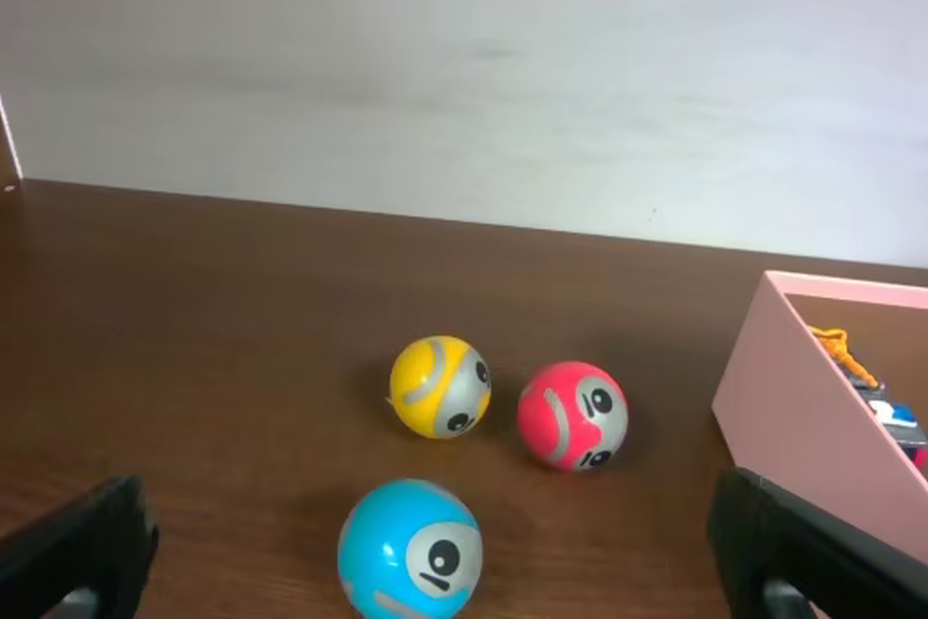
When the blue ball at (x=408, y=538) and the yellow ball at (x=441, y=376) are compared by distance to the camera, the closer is the blue ball.
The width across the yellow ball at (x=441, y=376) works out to six centimetres.
